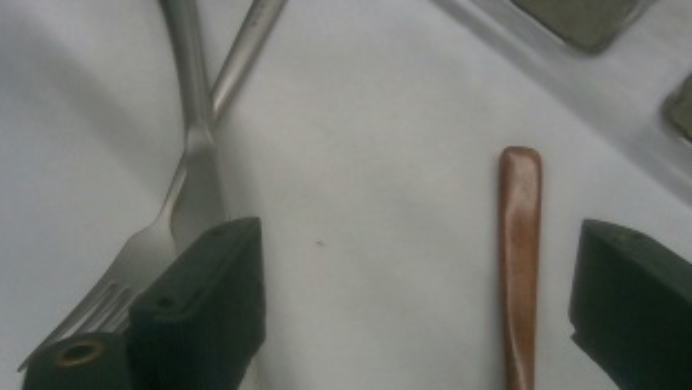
<question>Along the viewing direction, how far away is the brown wooden utensil at (520, 280) in inches? Digits only.</question>
<answer>6.5</answer>
<question>How far from the camera would you say the fork at (145, 255) is in inches? Digits only.</question>
<answer>7.3</answer>
<question>depth of the spot at (531, 218)
(Unit: inches) Digits only.</question>
<answer>6.8</answer>
<question>How far is the spot at (293, 222) from me, looking through this camera in inches? Digits only.</question>
<answer>7.3</answer>
<question>What distance is the spot at (347, 67) from the camera at in inches? Digits only.</question>
<answer>8.2</answer>
<question>What's the depth of the spot at (608, 340) in this frame in inches? Digits only.</question>
<answer>3.3</answer>
<question>quick check: the spot at (446, 94) or the spot at (513, 368) closer to cam?</question>
<answer>spot at (513, 368)</answer>
<question>What's the camera's distance to the spot at (542, 72) in inches? Digits only.</question>
<answer>7.9</answer>
